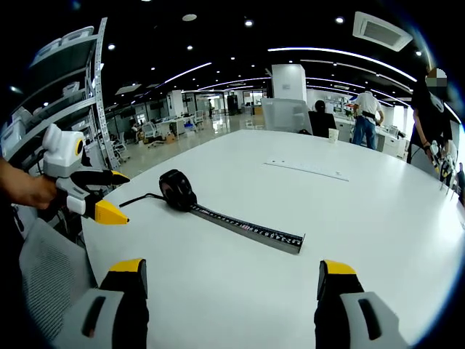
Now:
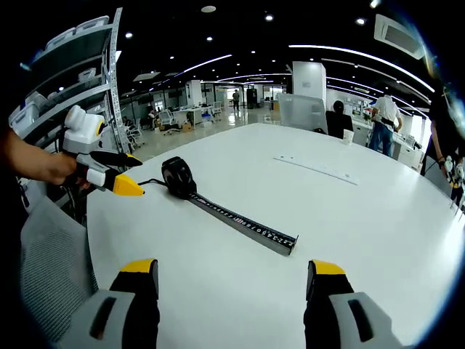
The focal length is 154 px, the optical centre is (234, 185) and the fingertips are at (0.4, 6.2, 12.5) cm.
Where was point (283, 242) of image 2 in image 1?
[292, 242]
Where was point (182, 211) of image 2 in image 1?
[184, 223]
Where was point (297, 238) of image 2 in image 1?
[303, 236]
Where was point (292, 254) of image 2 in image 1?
[301, 252]
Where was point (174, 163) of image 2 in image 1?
[172, 176]
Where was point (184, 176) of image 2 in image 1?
[185, 188]
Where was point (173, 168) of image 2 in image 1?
[172, 181]
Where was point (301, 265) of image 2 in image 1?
[310, 262]
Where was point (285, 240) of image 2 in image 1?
[293, 240]
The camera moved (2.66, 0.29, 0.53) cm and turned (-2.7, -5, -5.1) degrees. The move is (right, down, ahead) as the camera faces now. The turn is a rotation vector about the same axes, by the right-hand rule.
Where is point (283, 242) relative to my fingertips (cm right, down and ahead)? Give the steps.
Match in image 1: (292, 242)
Lens distortion: small
Corrected for the turn = (292, 242) rotated by (2.7, 5, 5.1) degrees = (302, 241)
Disparity in x = 302 - 283 = 19 px
Pixels from centre = 302 - 234 = 68 px
Depth = (focal length × move right - pixels from centre × move ahead) / disparity = (154 × 2.66 - 68 × 0.53) / 19 = (409.64 - 36.04) / 19 = 373.6 / 19 = 19.7 cm
Right of the camera ≈ 6.9 cm
Down from the camera ≈ 8.0 cm
From the fingertips = (right, down, depth) - fingertips = (6.9, 8.0, 19.7) - (0.4, 6.2, 12.5) = (6.5, 1.8, 7.2) cm
Would closing now pinch that exact spot? no
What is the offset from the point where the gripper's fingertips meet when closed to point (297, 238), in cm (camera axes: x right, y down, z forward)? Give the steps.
Match in image 1: (303, 236)
Lens distortion: too large to triangulate
Estimated depth ≈ 19.7 cm
Right of the camera ≈ 8.9 cm
Down from the camera ≈ 7.5 cm
From the fingertips = (right, down, depth) - fingertips = (8.9, 7.5, 19.7) - (0.4, 6.2, 12.5) = (8.5, 1.3, 7.2) cm
Would closing now pinch that exact spot? no
